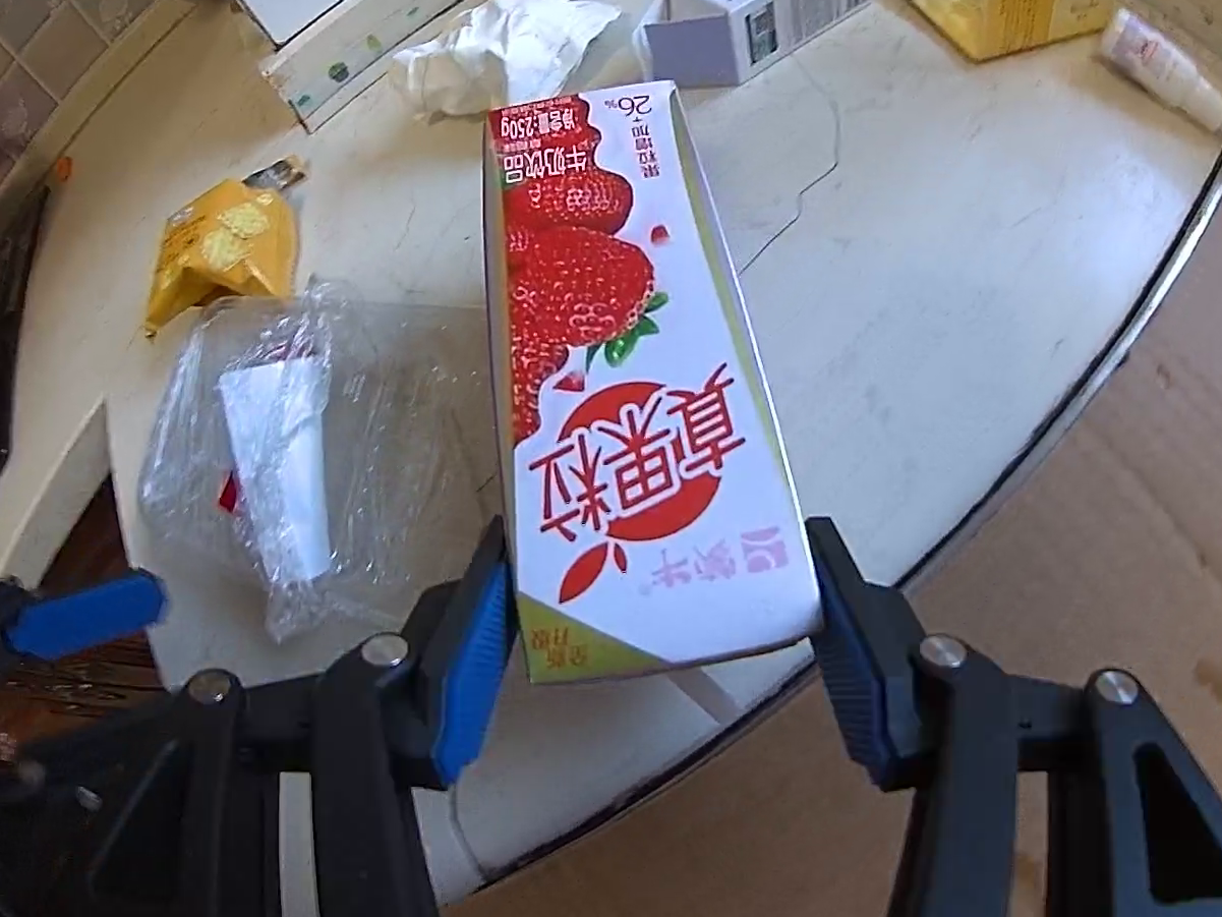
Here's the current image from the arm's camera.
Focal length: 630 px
Prompt: Hey, the place where the small purple box at <762, 4> is: how would the strawberry milk carton at <639, 380> have to move to get there, in the camera's left/right, up/down and forward/back?
1) right by 40 mm, up by 131 mm, forward by 81 mm
2) right by 40 mm, down by 131 mm, forward by 81 mm
3) left by 40 mm, up by 131 mm, forward by 81 mm
4) left by 40 mm, down by 131 mm, forward by 81 mm
Response: 1

Prompt: Check this for me: is the strawberry milk carton at <639, 380> narrower than 110 mm?
1) Yes
2) No
Response: 1

